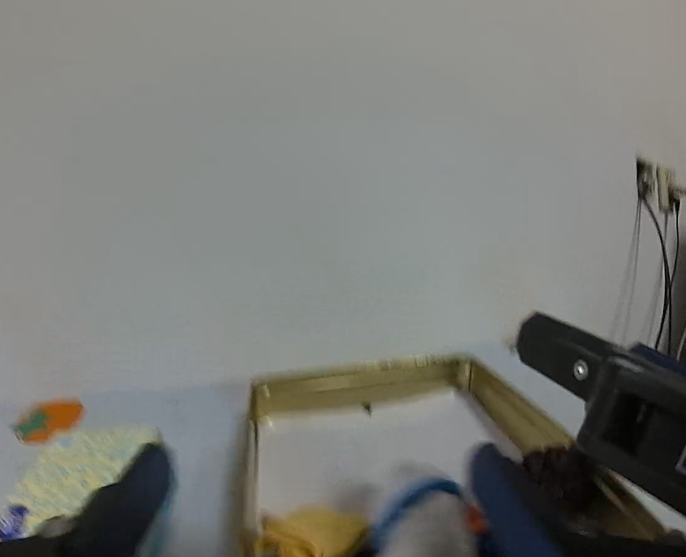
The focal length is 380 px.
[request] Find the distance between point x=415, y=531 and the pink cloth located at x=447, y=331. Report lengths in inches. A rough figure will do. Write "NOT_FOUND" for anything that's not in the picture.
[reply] NOT_FOUND
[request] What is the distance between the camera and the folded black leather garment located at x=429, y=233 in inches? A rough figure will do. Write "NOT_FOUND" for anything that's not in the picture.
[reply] NOT_FOUND
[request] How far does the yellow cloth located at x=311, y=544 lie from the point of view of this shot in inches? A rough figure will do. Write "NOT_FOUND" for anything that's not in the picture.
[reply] 5
